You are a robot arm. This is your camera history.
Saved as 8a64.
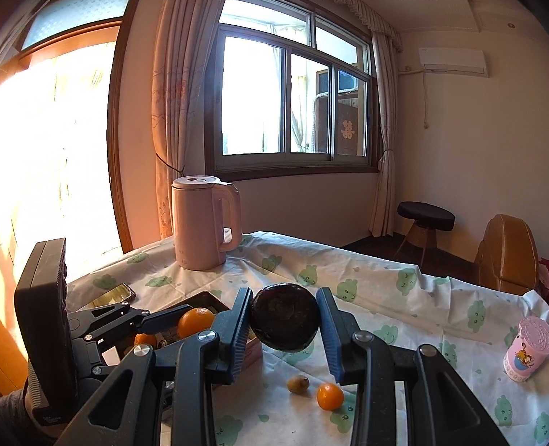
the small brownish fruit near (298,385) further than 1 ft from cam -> nope
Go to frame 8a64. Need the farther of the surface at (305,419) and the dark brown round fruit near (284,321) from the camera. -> the surface at (305,419)
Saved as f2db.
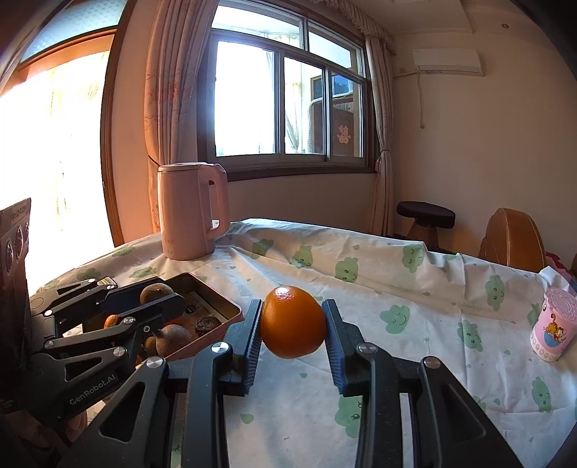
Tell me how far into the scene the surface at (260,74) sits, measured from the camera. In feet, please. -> 3.9 ft
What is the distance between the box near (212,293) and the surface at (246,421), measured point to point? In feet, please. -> 0.6 ft
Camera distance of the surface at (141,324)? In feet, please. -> 0.4 ft
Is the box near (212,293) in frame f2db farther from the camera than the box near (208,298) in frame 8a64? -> nope
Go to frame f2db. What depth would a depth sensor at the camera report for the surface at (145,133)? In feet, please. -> 2.6 ft
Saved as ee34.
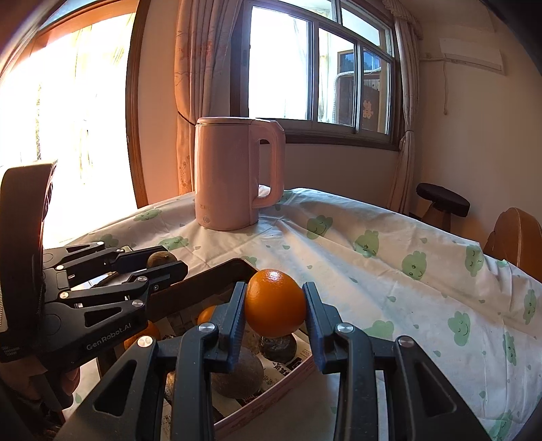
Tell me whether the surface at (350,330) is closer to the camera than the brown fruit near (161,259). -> yep
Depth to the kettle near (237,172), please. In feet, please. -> 1.2 ft
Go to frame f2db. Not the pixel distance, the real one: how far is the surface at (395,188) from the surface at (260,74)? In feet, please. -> 6.3 ft
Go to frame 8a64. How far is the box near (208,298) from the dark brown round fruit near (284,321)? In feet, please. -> 1.0 ft
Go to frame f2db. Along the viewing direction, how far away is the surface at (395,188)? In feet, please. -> 7.6 ft
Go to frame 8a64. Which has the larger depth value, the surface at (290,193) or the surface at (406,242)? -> the surface at (406,242)
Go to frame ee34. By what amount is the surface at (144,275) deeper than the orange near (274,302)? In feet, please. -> 0.1 ft
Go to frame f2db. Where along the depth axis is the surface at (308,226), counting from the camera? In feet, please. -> 1.6 ft
